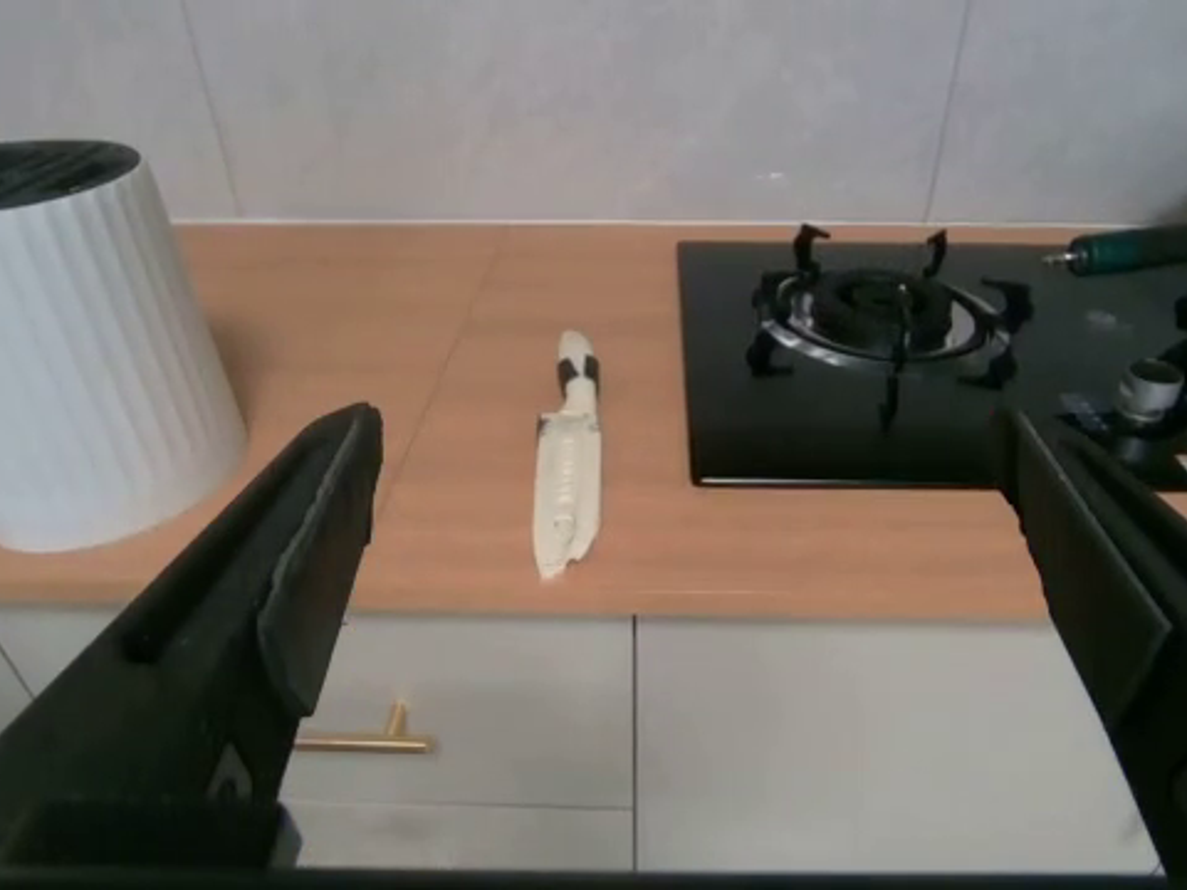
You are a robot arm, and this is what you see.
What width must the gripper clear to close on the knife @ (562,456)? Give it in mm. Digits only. 41
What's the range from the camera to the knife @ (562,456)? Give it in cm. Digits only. 52.0
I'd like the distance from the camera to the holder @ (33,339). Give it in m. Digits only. 0.412
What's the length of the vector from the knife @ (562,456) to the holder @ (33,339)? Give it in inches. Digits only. 11.4
